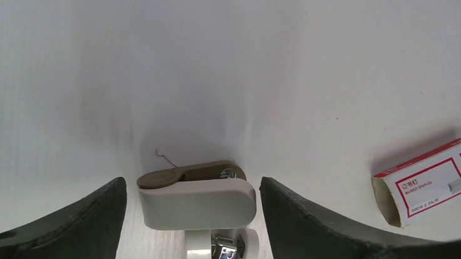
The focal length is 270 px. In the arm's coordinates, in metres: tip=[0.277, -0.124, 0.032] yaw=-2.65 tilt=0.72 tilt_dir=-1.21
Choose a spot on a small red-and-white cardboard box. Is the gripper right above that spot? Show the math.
Small red-and-white cardboard box: at (417, 187)
Going straight down, the gripper lands at: (193, 184)
Offset right in the image ≈ 0.147 m
Offset up in the image ≈ -0.011 m
Image right, in the arm's axes = (cos(yaw), sin(yaw)) = (cos(-2.65), sin(-2.65)) = (-0.882, -0.472)
Image up, in the arm's axes = (-sin(yaw), cos(yaw)) = (0.472, -0.882)
Move = offset right * image right + offset up * image up = 0.147 * (-0.882, -0.472) + (-0.011) * (0.472, -0.882) = (-0.135, -0.060) m
Target = tip + move = (0.277, -0.124) + (-0.135, -0.060) = (0.142, -0.184) m
Length of the move = sqrt((-0.135)^2 + (-0.060)^2) = 0.148 m
Lined up (within 0.02 m)? 0.148 >= 0.02, so no
